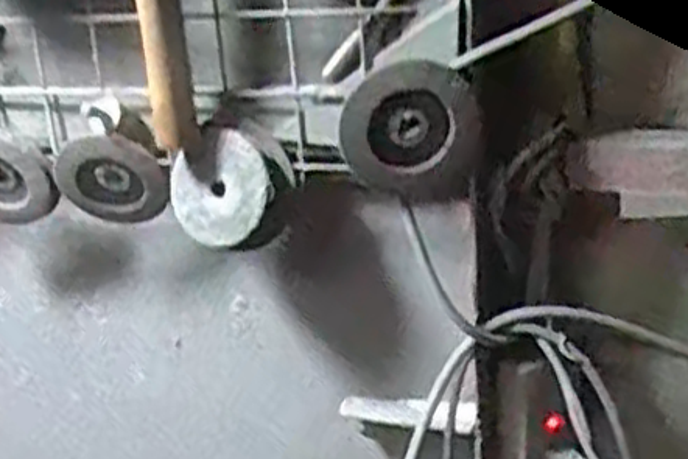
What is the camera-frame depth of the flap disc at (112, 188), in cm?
85.0
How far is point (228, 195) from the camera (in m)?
0.784
